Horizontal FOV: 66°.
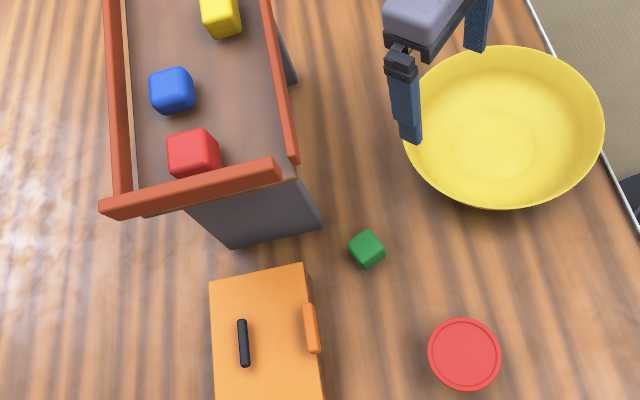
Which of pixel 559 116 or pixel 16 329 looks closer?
pixel 559 116

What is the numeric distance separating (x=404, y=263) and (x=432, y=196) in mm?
110

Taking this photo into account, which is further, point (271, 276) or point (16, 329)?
point (16, 329)

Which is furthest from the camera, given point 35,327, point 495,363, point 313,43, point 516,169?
point 313,43

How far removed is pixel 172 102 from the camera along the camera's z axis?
0.54m

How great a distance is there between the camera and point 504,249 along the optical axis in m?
0.68

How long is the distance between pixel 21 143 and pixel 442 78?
790mm

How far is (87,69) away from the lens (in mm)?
1003

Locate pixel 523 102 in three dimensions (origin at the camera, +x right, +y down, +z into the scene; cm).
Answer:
(30.4, -14.5, 74.2)

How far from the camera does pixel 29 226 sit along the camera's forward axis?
2.853 feet

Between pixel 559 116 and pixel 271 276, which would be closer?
pixel 271 276

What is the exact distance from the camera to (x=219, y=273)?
0.75m

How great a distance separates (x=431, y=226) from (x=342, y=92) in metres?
0.28

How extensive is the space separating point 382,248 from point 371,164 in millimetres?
157

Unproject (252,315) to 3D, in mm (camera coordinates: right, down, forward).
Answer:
(-88, 150, 648)

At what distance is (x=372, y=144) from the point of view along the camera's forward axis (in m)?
0.79

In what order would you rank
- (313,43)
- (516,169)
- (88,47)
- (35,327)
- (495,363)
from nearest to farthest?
(495,363) → (516,169) → (35,327) → (313,43) → (88,47)

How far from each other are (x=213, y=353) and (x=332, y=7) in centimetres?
64.7

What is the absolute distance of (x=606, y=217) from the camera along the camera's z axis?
0.66 m

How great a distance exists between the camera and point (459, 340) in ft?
1.94

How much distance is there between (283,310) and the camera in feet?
2.11

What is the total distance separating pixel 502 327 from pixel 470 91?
1.160ft

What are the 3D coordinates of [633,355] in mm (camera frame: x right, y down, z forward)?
(373, 185, 592)
